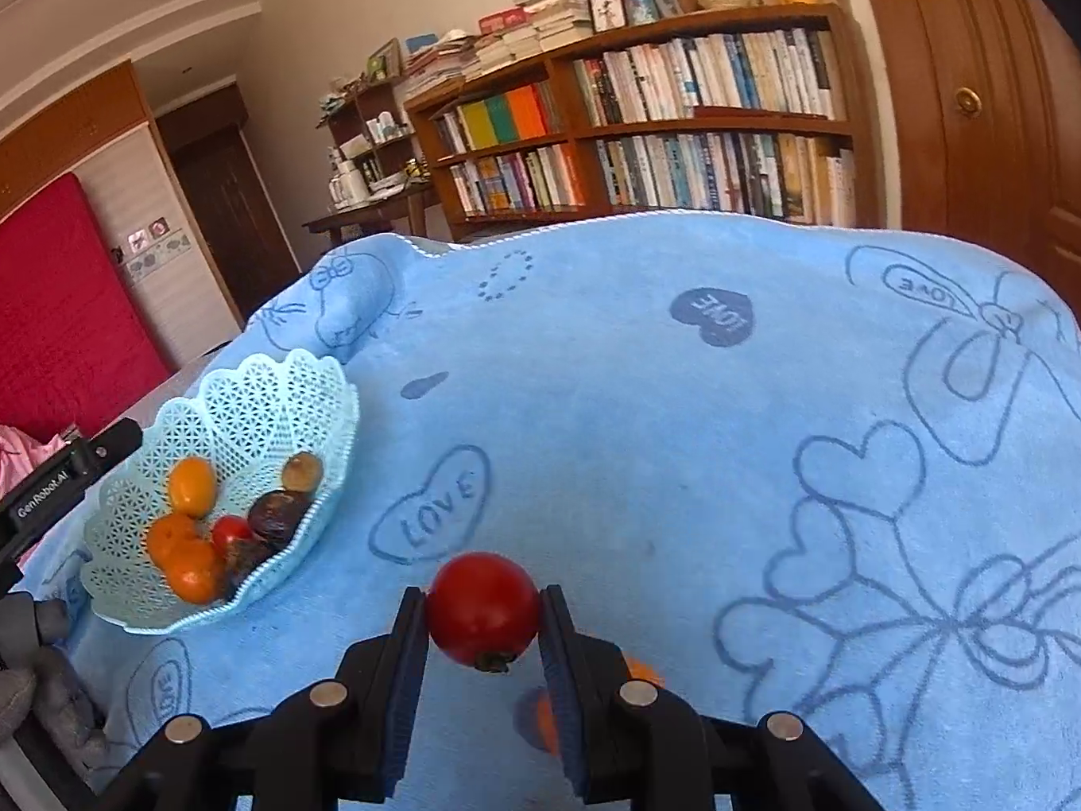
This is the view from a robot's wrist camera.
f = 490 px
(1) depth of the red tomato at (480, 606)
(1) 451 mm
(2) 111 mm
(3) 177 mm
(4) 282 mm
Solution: 2
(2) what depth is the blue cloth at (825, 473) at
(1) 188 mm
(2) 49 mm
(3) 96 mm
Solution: 1
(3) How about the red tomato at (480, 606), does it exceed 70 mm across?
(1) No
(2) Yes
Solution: 1
